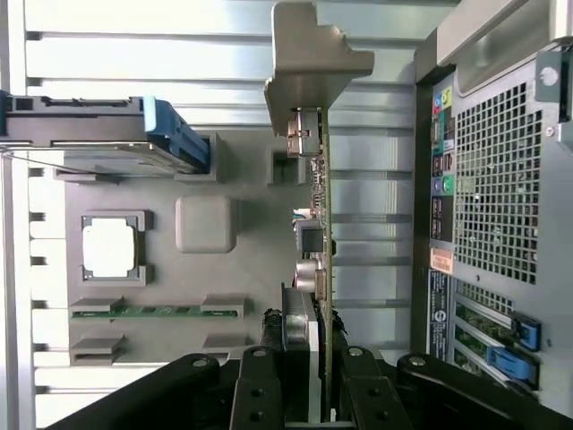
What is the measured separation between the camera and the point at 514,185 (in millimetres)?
203

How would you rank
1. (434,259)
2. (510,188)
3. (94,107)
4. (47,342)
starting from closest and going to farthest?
(94,107) < (510,188) < (434,259) < (47,342)

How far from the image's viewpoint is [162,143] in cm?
17.3

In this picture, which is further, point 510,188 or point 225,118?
point 225,118

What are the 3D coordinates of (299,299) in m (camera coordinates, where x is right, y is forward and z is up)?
(0.005, 0.134, -0.031)

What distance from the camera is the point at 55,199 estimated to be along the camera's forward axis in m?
0.315

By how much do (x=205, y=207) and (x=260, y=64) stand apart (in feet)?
0.639

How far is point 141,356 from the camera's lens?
315 mm

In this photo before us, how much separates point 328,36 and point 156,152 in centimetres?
11.9

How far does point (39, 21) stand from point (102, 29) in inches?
2.20

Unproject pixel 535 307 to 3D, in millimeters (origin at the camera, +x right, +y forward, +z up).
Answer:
(132, 184, -47)

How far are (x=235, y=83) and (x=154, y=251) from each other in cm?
16.6

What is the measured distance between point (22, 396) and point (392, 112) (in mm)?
429

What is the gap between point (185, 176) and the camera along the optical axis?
273mm

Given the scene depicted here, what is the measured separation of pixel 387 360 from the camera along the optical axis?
0.328 meters

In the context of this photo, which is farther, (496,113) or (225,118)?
(225,118)

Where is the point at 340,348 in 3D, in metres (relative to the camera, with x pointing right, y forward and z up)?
(0.018, 0.114, -0.042)

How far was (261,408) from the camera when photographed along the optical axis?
7.7 cm

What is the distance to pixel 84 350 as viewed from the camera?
0.954 ft

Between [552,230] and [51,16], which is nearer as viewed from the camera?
[552,230]

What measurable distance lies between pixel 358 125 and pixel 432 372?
258mm

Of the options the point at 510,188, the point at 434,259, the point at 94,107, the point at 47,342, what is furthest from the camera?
the point at 47,342

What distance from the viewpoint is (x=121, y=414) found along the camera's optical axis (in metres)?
0.077
